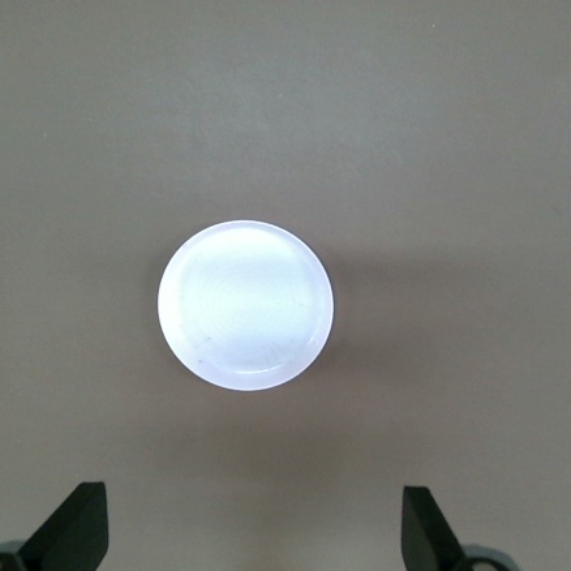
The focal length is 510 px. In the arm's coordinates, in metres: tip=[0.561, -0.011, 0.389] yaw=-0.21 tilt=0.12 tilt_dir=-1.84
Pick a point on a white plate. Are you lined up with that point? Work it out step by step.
White plate: pixel (244, 287)
Going straight down, the gripper lands at: (281, 287)
Gap right in the picture ≈ -0.040 m
Gap up in the picture ≈ 0.001 m
Picture right, in the arm's axes = (cos(yaw), sin(yaw)) = (cos(-0.21), sin(-0.21)) = (0.978, -0.208)
Picture up, in the arm's axes = (-sin(yaw), cos(yaw)) = (0.208, 0.978)
Move = gap right × picture right + gap up × picture up = -0.040 × (0.978, -0.208) + 0.001 × (0.208, 0.978) = (-0.039, 0.009) m
New position = tip + move = (0.561, -0.011) + (-0.039, 0.009) = (0.522, -0.002) m
Length of the move = √((-0.039)² + 0.009²) = 0.040 m
Lined up (within 0.02 m)? 0.040 ≥ 0.02, so no
